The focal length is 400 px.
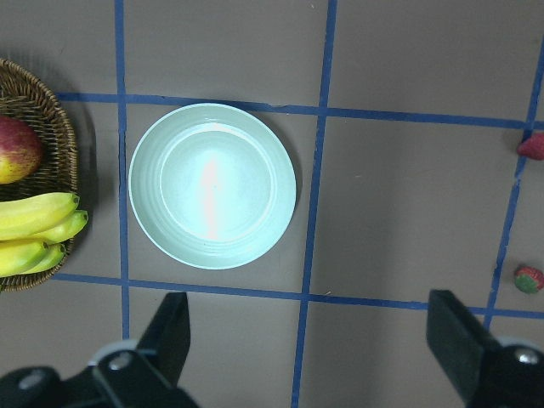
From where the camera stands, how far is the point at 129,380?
0.299 ft

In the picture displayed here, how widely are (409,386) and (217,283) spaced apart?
0.30 metres

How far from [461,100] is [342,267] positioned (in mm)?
243

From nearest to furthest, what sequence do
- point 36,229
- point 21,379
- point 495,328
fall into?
point 21,379 < point 36,229 < point 495,328

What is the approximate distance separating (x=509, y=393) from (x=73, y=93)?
519 millimetres

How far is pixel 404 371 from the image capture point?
0.54m

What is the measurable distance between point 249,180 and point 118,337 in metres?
0.29

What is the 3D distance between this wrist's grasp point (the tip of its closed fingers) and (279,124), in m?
0.34

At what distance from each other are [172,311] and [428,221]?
0.42m

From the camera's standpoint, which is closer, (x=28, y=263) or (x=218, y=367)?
(x=28, y=263)

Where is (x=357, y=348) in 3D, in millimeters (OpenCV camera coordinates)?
(106, 197, 534)

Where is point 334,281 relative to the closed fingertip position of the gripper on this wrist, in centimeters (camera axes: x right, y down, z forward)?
(6.0, 6.4, 35.5)

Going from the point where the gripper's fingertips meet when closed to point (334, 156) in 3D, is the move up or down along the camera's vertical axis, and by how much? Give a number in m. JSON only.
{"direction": "up", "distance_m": 0.094}

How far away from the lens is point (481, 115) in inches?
18.05

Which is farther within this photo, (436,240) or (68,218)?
(436,240)

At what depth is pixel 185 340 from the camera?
0.456 feet

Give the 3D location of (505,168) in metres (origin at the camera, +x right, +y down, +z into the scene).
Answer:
(0.269, -0.040, 0.470)

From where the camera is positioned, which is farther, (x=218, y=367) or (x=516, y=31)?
(x=218, y=367)

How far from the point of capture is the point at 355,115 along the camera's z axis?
46.5 centimetres

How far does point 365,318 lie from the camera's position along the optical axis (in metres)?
0.52

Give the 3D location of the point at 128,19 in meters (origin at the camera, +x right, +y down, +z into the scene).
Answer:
(-0.172, -0.209, 0.454)

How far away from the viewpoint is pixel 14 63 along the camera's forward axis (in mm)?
470

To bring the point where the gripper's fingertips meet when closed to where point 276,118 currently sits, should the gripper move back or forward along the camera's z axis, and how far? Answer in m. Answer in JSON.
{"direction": "forward", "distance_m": 0.311}

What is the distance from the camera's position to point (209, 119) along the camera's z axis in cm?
46.0

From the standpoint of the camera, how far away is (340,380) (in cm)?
54.7

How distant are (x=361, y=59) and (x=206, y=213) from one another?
0.844ft

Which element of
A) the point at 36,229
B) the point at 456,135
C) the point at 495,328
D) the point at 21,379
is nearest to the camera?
the point at 21,379
